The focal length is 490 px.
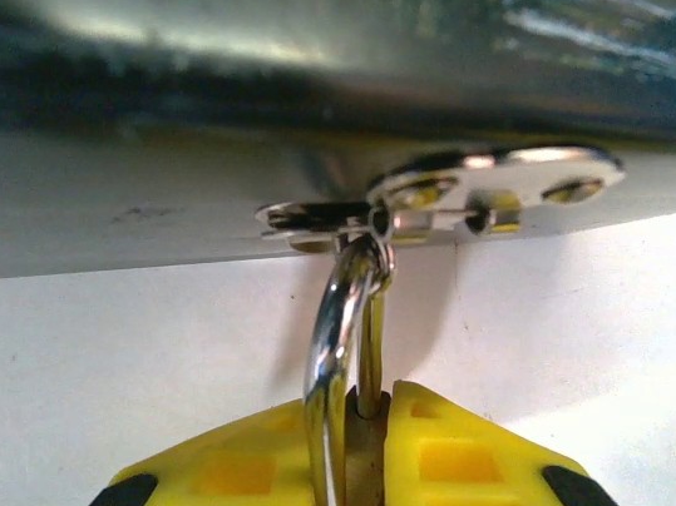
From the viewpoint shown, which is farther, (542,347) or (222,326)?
(542,347)

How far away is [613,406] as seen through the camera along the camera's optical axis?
16.0cm

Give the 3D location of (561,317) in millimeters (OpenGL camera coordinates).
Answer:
(70, -20, -154)

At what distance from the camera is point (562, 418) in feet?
0.487

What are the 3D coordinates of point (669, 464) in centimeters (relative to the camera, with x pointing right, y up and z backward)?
(11.4, -7.3, -17.1)

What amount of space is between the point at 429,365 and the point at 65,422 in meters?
0.082

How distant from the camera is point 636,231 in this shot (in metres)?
0.180

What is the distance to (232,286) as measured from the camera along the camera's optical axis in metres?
0.106

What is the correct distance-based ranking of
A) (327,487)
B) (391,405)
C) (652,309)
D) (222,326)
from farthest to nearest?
(652,309)
(222,326)
(391,405)
(327,487)

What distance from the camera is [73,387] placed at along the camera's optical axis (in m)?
0.089

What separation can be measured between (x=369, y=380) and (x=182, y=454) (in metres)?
0.031

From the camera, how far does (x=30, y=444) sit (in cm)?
8.5

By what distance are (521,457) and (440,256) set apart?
7.2 cm

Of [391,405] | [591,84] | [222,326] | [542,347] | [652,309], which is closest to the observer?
[591,84]

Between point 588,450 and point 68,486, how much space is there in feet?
0.464

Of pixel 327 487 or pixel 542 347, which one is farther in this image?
pixel 542 347

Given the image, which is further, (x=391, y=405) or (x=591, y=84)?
(x=391, y=405)

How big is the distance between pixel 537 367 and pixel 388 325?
0.054 metres

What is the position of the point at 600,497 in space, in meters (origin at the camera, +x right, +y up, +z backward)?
(0.031, -0.029, -0.059)

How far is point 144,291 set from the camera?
97mm

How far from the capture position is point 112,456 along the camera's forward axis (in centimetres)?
9.1

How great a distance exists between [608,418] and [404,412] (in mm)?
112

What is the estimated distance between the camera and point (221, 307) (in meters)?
0.104
